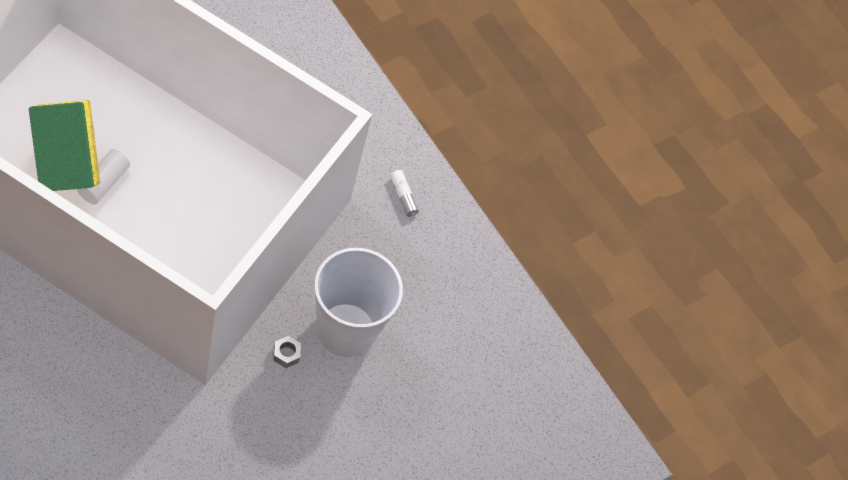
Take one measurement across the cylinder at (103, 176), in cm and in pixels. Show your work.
True span ≈ 6.0 cm
Edge pixels: (84, 198), (123, 154)
Span in the image = sqrt((123 - 84)^2 + (198 - 154)^2) = 59 px
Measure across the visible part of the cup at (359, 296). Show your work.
True span ≈ 10.9 cm
Edge pixels: (359, 248), (359, 354)
Span in the image = 354 - 248 = 106 px
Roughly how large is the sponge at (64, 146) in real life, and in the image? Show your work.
True span ≈ 8.6 cm
Edge pixels: (59, 102), (69, 189)
Span in the image = sqrt((69 - 59)^2 + (189 - 102)^2) = 88 px
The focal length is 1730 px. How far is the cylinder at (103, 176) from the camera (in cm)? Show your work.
Distance = focal length * true span / span in the image = 1730 * 6.0 / 59 = 175.9 cm
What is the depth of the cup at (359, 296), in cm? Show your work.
Distance = focal length * true span / span in the image = 1730 * 10.9 / 106 = 177.9 cm
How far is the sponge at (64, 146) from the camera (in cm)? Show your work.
Distance = focal length * true span / span in the image = 1730 * 8.6 / 88 = 169.1 cm
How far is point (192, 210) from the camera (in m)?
1.78
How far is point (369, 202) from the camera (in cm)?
182.1
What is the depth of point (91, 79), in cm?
183.3
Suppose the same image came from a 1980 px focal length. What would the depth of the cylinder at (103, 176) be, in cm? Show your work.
Distance = focal length * true span / span in the image = 1980 * 6.0 / 59 = 201.4 cm
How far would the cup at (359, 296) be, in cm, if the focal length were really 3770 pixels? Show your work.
Distance = focal length * true span / span in the image = 3770 * 10.9 / 106 = 387.7 cm
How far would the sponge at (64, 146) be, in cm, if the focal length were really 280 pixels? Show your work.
Distance = focal length * true span / span in the image = 280 * 8.6 / 88 = 27.4 cm
